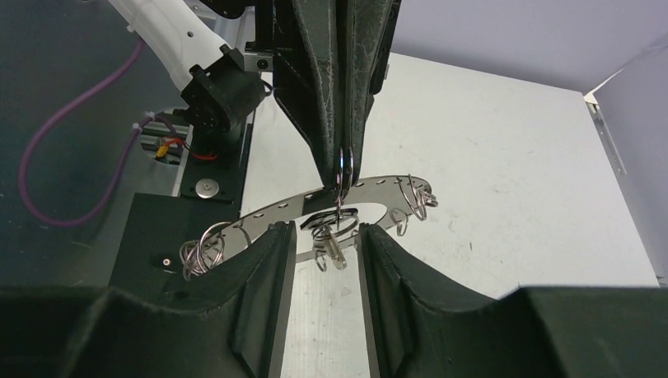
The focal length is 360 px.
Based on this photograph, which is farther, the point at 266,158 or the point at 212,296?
the point at 266,158

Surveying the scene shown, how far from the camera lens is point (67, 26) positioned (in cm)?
54.9

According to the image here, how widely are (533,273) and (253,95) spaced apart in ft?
1.61

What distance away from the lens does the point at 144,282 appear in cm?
41.1

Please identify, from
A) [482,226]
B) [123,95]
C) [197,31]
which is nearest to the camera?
[197,31]

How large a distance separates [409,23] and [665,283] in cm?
65.2

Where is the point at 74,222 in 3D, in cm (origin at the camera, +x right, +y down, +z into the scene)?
(-31.1, 4.1, 42.5)

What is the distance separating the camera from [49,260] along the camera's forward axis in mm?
400

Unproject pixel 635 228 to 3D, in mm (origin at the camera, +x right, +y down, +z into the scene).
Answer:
(559, 73, 656)

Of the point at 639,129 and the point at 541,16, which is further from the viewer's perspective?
the point at 639,129

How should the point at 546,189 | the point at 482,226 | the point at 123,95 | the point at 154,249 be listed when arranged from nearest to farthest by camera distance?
the point at 154,249
the point at 123,95
the point at 482,226
the point at 546,189

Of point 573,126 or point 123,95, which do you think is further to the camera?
point 573,126

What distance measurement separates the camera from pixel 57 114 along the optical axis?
1.542ft

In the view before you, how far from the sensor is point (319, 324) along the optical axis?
442 mm

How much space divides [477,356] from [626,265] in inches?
29.68

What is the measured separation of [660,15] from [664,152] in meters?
0.25

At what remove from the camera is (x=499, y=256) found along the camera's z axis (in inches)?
21.76

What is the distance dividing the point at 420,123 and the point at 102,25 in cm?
55.1

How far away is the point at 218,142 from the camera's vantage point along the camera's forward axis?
1.600 feet

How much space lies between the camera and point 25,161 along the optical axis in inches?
15.55

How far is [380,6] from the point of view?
14.2 cm

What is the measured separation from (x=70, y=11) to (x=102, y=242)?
1.323ft

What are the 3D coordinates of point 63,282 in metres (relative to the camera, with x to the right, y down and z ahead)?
(-0.301, 0.104, 0.394)
